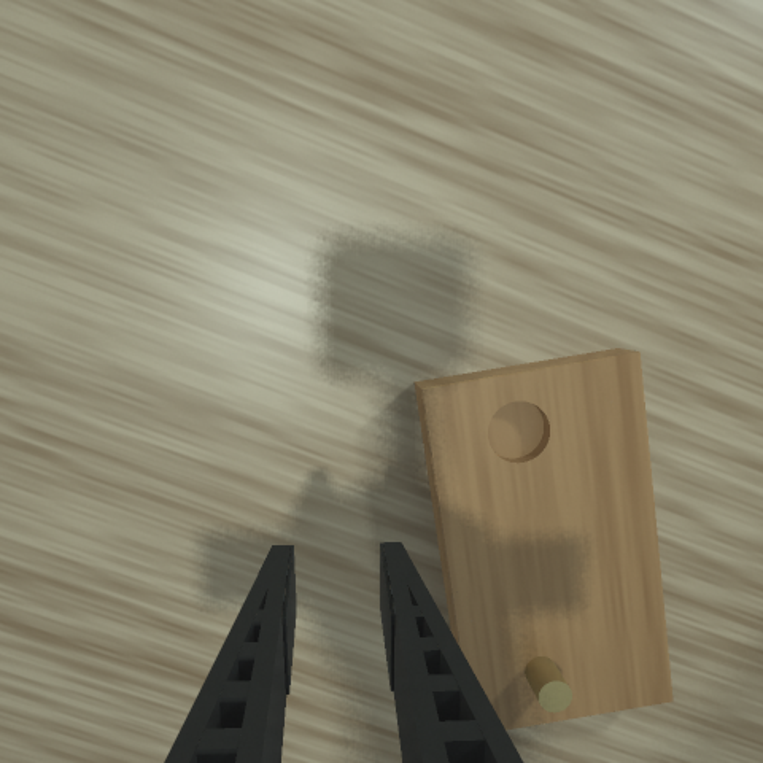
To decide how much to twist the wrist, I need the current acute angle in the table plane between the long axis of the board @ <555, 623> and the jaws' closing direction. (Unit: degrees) 82
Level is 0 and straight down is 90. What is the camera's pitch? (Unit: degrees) 81
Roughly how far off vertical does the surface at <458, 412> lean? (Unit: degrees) 90
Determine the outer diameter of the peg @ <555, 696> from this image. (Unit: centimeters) 1
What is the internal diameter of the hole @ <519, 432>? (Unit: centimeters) 2
